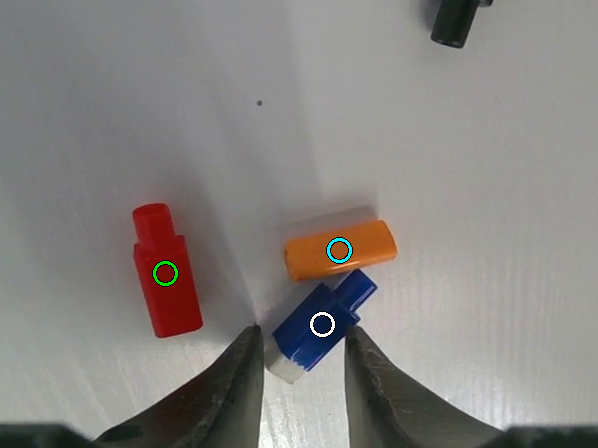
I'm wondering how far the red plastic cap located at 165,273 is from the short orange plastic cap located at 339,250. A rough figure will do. 5 centimeters
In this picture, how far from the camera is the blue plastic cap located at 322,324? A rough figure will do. 14 centimeters
